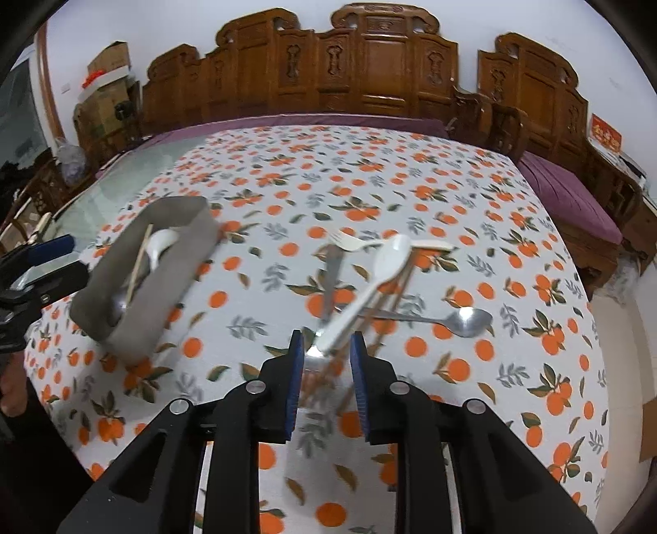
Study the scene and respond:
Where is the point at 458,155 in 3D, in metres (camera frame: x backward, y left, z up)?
(-0.454, -0.289, 0.268)

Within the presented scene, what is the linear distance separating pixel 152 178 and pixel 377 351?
62.7 centimetres

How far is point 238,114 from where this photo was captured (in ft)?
3.831

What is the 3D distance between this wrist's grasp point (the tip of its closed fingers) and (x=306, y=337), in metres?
0.085

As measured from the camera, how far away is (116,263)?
244 millimetres

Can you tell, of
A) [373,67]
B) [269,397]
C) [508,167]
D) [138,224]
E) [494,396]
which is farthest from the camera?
[373,67]

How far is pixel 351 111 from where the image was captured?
103.3cm

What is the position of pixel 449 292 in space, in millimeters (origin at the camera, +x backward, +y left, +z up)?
(-232, -122, -15)

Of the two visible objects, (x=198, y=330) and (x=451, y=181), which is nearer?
(x=198, y=330)

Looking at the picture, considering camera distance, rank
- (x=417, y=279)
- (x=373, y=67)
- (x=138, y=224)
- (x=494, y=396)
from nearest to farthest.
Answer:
(x=494, y=396) → (x=417, y=279) → (x=138, y=224) → (x=373, y=67)

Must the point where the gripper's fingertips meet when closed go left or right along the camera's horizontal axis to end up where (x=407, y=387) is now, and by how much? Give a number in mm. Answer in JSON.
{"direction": "right", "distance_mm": 26}

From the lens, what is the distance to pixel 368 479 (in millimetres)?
134

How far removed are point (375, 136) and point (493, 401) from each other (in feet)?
1.811

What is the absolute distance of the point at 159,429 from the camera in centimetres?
5.2

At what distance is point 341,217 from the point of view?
312 mm

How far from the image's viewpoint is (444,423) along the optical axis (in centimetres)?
6.3

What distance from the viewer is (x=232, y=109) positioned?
1154mm

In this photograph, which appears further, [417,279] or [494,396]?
[417,279]

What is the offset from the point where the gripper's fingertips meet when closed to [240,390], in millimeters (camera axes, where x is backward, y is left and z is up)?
(55, 30, -1)

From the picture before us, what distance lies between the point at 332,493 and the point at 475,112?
36.10 inches

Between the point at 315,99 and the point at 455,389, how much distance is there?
132.0 cm

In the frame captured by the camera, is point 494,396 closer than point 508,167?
Yes

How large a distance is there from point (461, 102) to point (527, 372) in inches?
38.16

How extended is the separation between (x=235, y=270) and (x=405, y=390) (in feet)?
0.760

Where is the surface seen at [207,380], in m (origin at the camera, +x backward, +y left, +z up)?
(-0.186, 0.101, -0.087)

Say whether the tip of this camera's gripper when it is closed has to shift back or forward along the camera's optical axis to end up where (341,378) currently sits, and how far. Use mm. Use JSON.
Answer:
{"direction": "forward", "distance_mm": 57}

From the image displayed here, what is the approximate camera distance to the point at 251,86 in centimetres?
105.8
